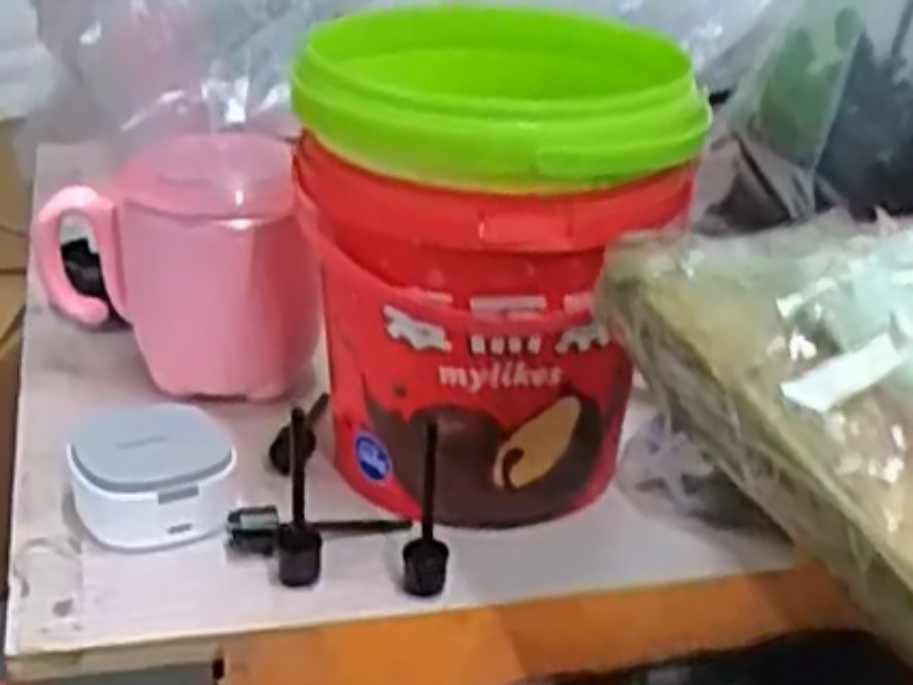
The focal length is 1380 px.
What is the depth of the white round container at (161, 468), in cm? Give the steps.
Endpoints: (66, 464), (236, 464)
True span ≈ 6.0 cm
Span in pixels = 236 - 66 = 170 px
Distance = focal length · true span / span in pixels = 1380 · 6.0 / 170 = 48.7 cm
